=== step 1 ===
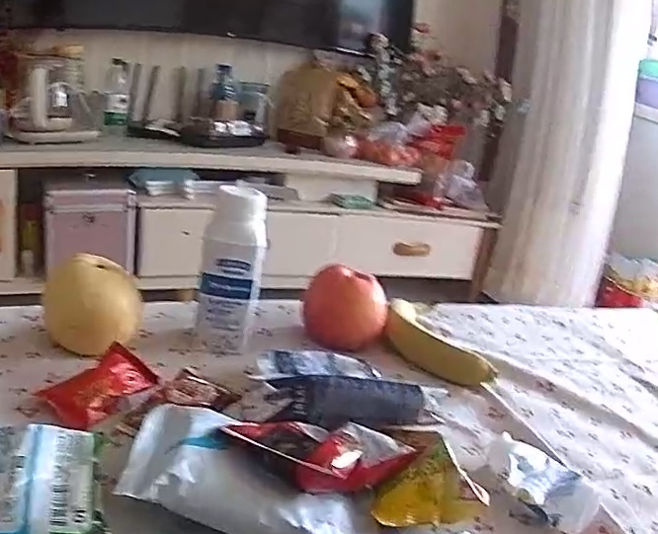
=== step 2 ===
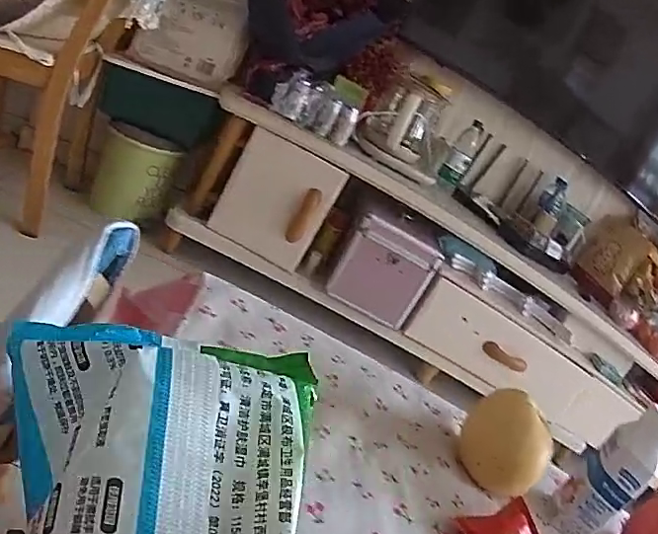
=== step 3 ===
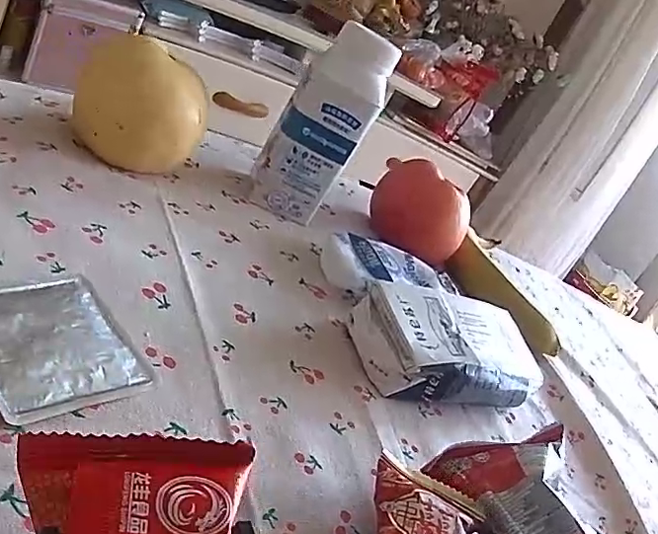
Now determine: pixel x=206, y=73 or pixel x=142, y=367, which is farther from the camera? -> pixel x=206, y=73
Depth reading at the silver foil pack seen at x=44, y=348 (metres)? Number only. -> 0.19
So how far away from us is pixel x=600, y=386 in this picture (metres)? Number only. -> 0.52
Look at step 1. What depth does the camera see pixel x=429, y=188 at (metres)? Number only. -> 1.81
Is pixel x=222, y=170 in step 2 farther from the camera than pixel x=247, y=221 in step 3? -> Yes
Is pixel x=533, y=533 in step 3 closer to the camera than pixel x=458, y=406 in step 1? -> Yes
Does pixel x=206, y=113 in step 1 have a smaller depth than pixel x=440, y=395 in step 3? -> No
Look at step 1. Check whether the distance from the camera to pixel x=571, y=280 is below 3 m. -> Yes
